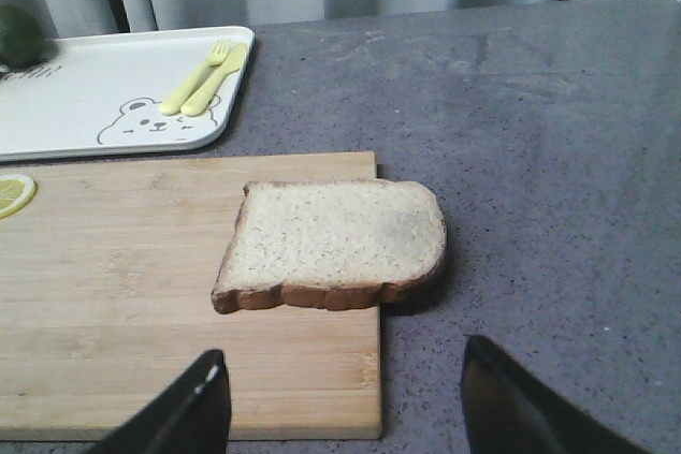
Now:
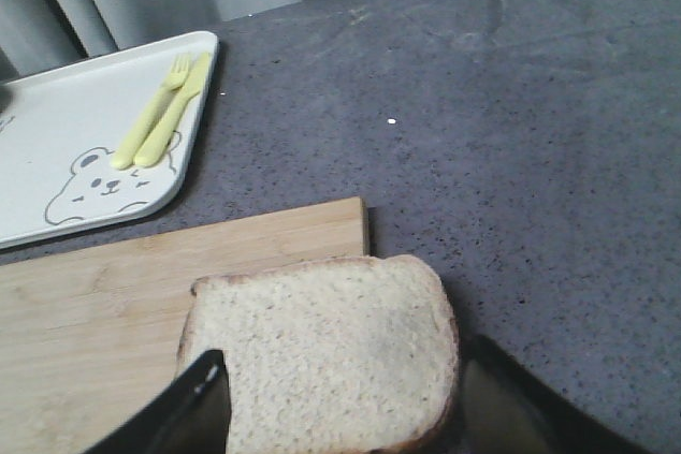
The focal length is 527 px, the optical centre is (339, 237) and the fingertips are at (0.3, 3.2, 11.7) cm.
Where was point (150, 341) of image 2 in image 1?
[204, 223]
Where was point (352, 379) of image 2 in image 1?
[370, 246]
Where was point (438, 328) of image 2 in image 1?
[432, 224]
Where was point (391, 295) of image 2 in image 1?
[399, 204]
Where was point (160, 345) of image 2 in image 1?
[212, 225]
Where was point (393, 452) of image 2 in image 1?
[398, 286]
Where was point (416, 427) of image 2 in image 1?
[414, 273]
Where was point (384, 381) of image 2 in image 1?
[393, 249]
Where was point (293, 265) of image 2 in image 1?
[326, 180]
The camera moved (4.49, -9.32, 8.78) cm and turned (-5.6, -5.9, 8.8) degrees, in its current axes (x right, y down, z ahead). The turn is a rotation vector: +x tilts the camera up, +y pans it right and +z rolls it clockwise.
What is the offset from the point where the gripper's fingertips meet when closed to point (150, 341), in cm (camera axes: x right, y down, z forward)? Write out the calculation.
In image 1: (204, 223)
Lens distortion: small
Corrected for the turn = (204, 223) rotated by (5.6, 5.9, -8.8) degrees = (255, 189)
Disparity in y = 189 − 341 = -152 px
Pixels from centre = 189 − 237 = -48 px
Depth = (focal length × move down − pixels from centre × move ahead) / disparity = (527 × (-9.32) − (-48) × 8.78) / (-152) = (-4911.64 − (-421.44)) / (-152) = -4490.2 / (-152) = 29.5 cm
Right of the camera = (x − centre x) × depth / focal length = (150 − 339) × 29.5 / 527 = -10.6 cm
Down from the camera = (y − centre y) × depth / focal length = (341 − 237) × 29.5 / 527 = 5.8 cm
From the fingertips = (right, down, depth) − fingertips = (-10.6, 5.8, 29.5) − (0.3, 3.2, 11.7) = (-10.9, 2.6, 17.8) cm
Is that point where the fingertips would close? no
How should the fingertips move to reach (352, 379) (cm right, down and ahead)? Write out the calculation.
In image 1: (370, 246)
Lens distortion: small
Corrected for the turn = (370, 246) rotated by (5.6, 5.9, -8.8) degrees = (422, 185)
Disparity in y = 185 − 379 = -194 px
Pixels from centre = 185 − 237 = -52 px
Depth = (focal length × move down − pixels from centre × move ahead) / disparity = (527 × (-9.32) − (-52) × 8.78) / (-194) = (-4911.64 − (-456.56)) / (-194) = -4455.08 / (-194) = 23.0 cm
Right of the camera = (x − centre x) × depth / focal length = (352 − 339) × 23.0 / 527 = 0.6 cm
Down from the camera = (y − centre y) × depth / focal length = (379 − 237) × 23.0 / 527 = 6.2 cm
From the fingertips = (right, down, depth) − fingertips = (0.6, 6.2, 23.0) − (0.3, 3.2, 11.7) = (0.3, 3.0, 11.3) cm
Is that point where the fingertips would close? no
